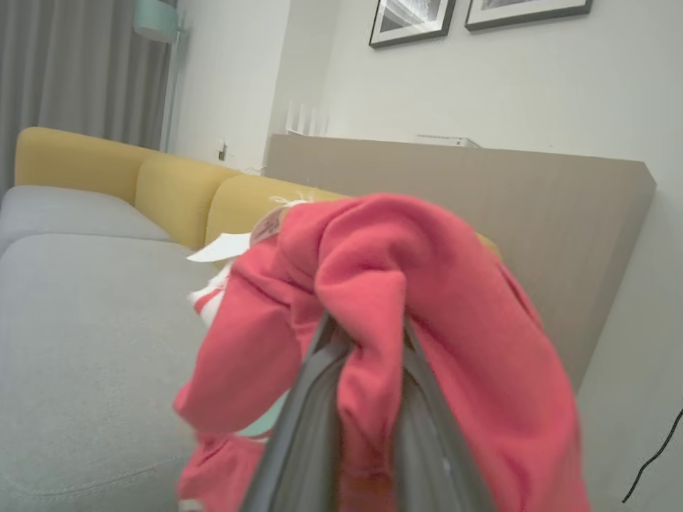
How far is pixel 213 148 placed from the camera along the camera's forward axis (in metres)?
2.224

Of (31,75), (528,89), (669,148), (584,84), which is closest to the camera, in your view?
(669,148)

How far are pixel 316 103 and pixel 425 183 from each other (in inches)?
41.80

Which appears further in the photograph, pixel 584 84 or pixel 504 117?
pixel 504 117

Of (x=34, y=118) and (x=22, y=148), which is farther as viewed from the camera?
(x=34, y=118)

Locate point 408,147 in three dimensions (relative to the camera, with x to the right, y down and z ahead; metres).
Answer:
(0.211, -0.339, 1.093)

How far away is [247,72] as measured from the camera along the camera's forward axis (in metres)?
1.907

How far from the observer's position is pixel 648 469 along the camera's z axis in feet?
2.537

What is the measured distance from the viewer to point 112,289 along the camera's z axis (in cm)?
77.2

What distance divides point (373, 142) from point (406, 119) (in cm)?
34.4

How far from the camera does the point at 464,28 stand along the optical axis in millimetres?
1274

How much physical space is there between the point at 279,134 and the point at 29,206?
1059 millimetres

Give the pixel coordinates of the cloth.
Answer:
[418,298]

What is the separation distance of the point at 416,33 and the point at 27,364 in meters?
1.566

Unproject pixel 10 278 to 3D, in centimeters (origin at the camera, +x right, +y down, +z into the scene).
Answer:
(-75.1, 5.1, 80.2)

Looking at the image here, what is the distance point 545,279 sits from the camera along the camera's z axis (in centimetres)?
76.9

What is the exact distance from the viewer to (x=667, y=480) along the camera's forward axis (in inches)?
29.30

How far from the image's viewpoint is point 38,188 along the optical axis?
178.4 cm
